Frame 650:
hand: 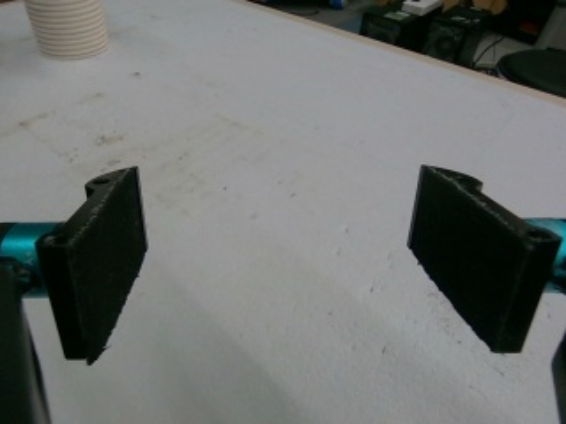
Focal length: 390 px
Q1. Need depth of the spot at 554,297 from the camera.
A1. 21.2 cm.

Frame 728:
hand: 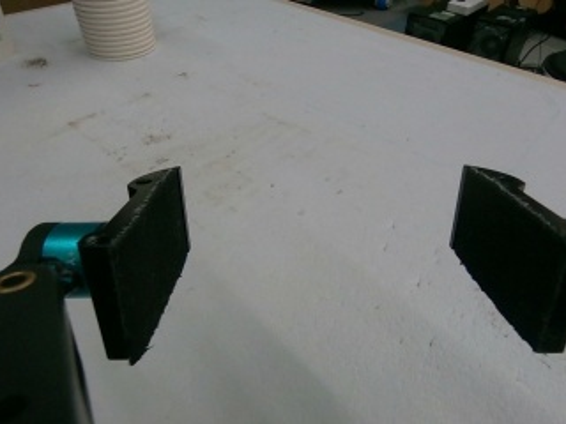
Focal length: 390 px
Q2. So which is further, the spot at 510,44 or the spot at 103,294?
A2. The spot at 510,44.

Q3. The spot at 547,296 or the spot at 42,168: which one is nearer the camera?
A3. The spot at 547,296.

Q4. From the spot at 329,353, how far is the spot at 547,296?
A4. 11.1 cm.

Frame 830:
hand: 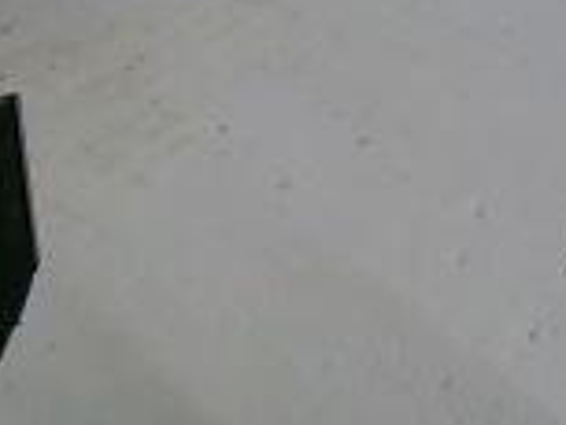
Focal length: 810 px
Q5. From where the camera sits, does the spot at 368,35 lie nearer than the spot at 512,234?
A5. No.

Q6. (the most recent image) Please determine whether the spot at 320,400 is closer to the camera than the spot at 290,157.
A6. Yes.

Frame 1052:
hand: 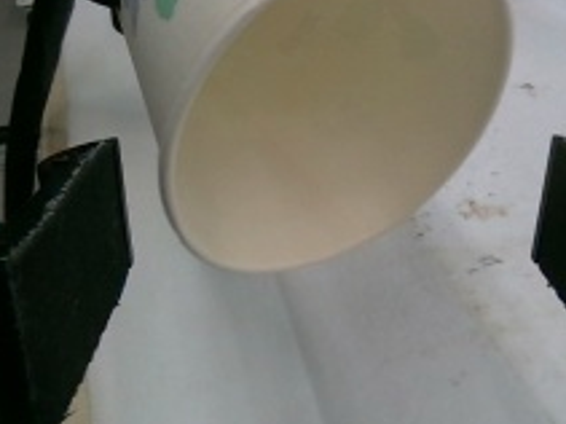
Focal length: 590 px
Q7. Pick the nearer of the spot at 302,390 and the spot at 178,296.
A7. The spot at 302,390.

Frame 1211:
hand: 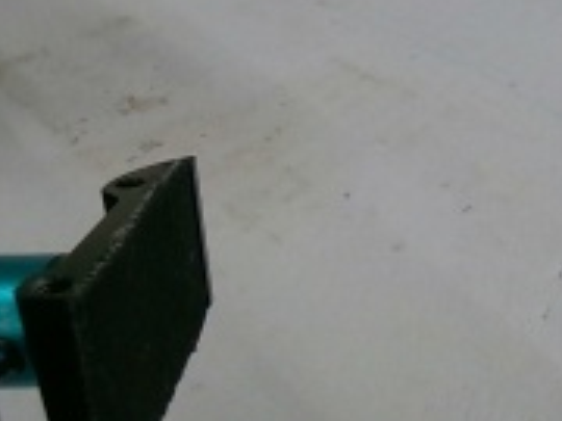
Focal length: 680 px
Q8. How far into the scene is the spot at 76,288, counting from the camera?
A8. 7.4 cm.

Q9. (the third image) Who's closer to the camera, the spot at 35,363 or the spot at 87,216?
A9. The spot at 35,363.

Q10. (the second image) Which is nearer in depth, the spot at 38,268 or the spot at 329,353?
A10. The spot at 38,268.

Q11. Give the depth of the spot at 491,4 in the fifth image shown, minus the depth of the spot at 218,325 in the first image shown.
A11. 17.4 cm.

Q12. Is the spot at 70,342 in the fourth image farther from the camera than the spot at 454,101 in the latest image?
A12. No.

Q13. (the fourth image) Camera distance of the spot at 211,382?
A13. 20.5 cm.

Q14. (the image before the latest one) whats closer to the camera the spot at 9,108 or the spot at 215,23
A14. The spot at 215,23.

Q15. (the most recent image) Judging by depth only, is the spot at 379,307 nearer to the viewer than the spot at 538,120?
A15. Yes.

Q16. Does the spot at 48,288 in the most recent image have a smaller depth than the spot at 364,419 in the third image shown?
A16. Yes.

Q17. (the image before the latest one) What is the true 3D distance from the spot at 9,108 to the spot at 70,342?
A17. 166.2 cm.

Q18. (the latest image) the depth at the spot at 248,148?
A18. 27.5 cm.

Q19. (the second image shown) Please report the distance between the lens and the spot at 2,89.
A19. 35.3 cm.

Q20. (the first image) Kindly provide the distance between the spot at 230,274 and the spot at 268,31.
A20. 37.4 cm.

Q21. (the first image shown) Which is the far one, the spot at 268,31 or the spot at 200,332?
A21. The spot at 268,31.

